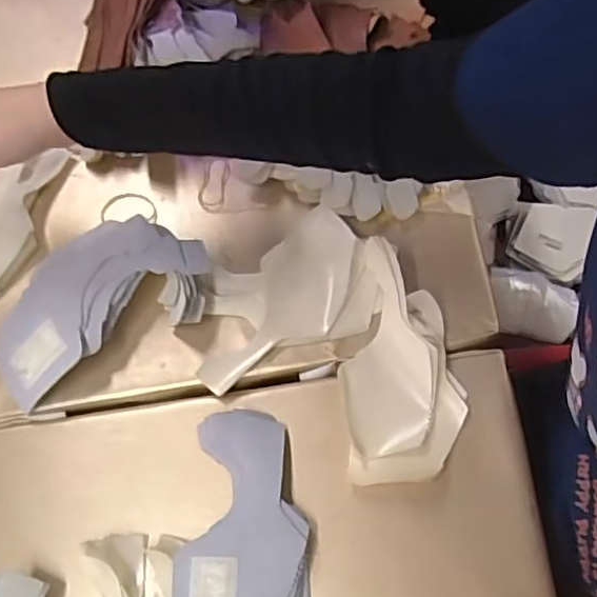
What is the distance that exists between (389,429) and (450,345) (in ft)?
0.30

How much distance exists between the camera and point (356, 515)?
480 mm

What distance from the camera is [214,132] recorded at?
0.49m

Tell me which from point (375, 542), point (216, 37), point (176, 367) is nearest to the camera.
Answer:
point (375, 542)

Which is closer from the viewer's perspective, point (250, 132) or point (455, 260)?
point (250, 132)

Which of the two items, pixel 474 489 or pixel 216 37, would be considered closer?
pixel 474 489

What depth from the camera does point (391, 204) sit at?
1.886 ft

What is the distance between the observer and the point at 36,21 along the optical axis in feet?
2.44

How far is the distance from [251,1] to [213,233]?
0.24m

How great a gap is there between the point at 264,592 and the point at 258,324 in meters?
0.22

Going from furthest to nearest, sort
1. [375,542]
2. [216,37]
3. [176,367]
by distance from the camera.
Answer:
[216,37] > [176,367] > [375,542]

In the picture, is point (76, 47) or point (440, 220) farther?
point (76, 47)

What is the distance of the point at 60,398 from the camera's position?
551mm

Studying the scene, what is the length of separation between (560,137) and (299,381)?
0.28 m

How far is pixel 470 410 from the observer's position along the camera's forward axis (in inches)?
19.85

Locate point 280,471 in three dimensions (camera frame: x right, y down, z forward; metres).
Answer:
(-0.012, 0.140, 0.495)

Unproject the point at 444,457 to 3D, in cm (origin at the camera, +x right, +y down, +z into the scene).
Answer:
(11.7, 12.8, 48.6)

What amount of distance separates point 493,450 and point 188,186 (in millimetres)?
362

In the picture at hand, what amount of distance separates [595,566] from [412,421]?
0.568 ft

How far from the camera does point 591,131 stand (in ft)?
1.13

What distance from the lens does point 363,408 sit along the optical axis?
509 millimetres

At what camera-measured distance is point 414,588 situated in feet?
1.50

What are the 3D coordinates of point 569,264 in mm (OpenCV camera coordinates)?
(364, -39, 843)
